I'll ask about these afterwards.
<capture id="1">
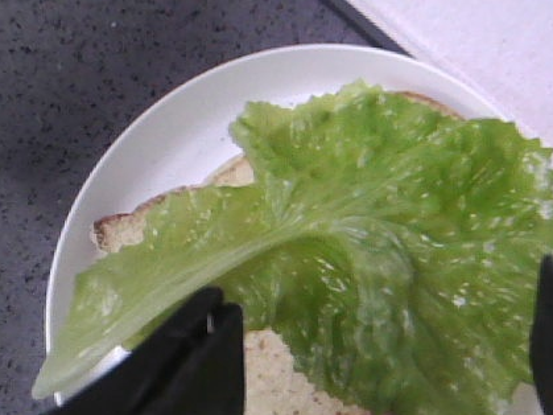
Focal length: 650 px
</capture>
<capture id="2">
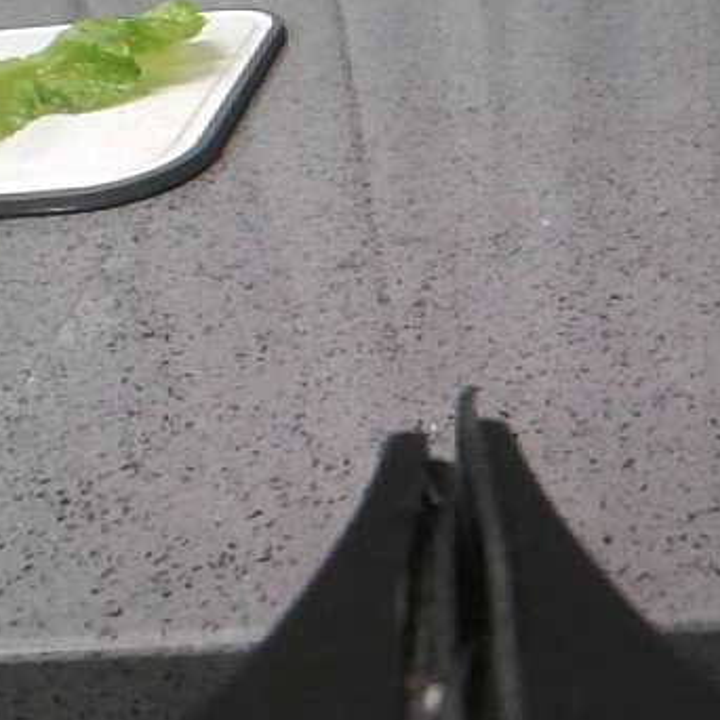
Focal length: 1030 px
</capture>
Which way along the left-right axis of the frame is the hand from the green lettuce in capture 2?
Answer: right
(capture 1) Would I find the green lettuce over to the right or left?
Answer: right
